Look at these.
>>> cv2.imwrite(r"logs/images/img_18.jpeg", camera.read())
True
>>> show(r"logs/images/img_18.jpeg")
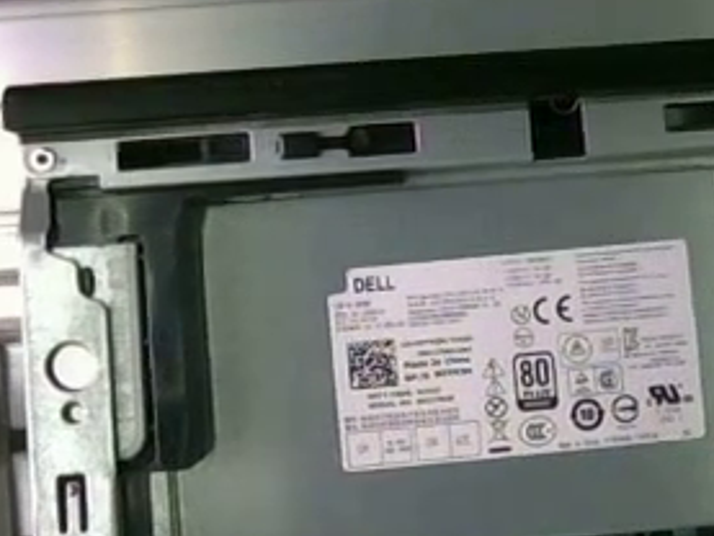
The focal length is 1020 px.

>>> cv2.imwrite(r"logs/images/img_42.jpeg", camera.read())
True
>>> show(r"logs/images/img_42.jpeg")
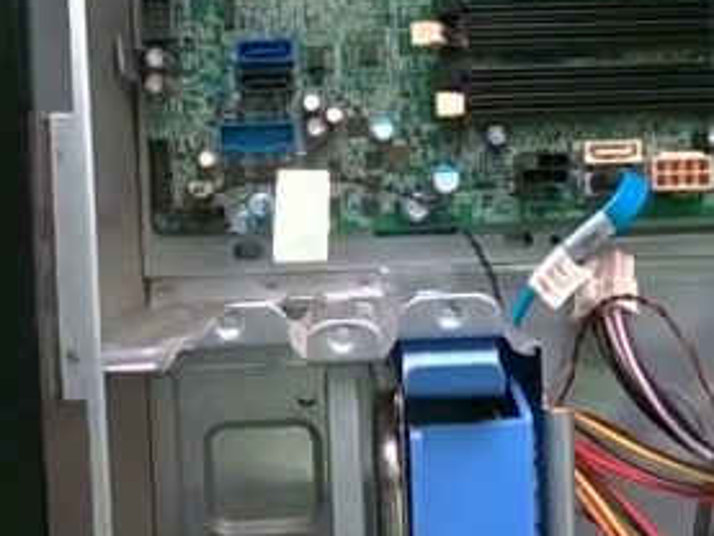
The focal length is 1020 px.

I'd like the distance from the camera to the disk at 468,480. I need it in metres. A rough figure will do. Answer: 0.17 m.
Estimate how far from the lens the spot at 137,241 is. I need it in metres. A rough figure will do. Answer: 0.31 m.
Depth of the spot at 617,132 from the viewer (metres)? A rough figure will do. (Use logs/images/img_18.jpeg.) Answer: 0.21 m.
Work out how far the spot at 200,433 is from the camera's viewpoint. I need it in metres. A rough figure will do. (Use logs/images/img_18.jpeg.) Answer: 0.21 m.
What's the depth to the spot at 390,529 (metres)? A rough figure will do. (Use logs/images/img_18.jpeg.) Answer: 0.22 m.
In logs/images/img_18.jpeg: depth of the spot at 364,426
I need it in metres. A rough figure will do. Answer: 0.22 m.
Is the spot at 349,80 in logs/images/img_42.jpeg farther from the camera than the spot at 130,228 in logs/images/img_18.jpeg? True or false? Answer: True.
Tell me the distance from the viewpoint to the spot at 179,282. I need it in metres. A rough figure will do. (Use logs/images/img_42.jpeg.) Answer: 0.32 m.
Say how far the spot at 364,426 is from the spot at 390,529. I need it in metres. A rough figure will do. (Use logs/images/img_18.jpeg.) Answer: 0.02 m.
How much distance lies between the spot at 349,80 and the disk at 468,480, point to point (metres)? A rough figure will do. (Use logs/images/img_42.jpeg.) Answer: 0.16 m.
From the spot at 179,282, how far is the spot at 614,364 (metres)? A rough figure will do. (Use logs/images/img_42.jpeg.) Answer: 0.13 m.
